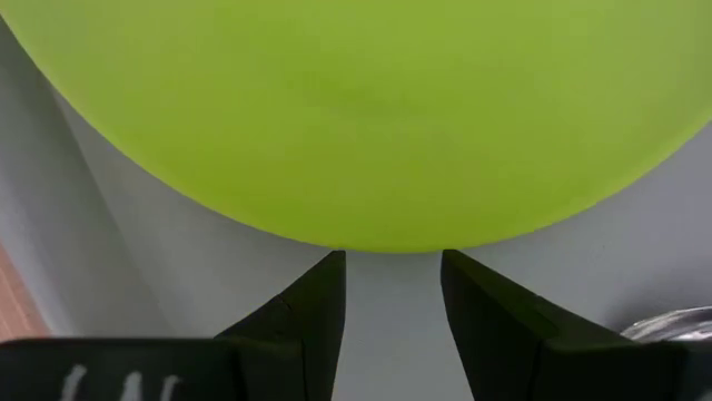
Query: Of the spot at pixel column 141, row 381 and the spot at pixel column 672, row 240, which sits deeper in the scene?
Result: In terms of distance to the camera, between the spot at pixel column 141, row 381 and the spot at pixel column 672, row 240 the larger belongs to the spot at pixel column 672, row 240.
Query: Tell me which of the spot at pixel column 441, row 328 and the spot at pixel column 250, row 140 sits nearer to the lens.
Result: When the spot at pixel column 441, row 328 and the spot at pixel column 250, row 140 are compared by distance to the camera, the closer is the spot at pixel column 250, row 140.
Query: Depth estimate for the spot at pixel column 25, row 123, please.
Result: The spot at pixel column 25, row 123 appears at a camera distance of 12.1 centimeters.
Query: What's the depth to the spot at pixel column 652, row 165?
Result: The range from the camera to the spot at pixel column 652, row 165 is 11.9 centimeters.
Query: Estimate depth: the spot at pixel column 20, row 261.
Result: The z-distance from the camera to the spot at pixel column 20, row 261 is 11.8 centimeters.
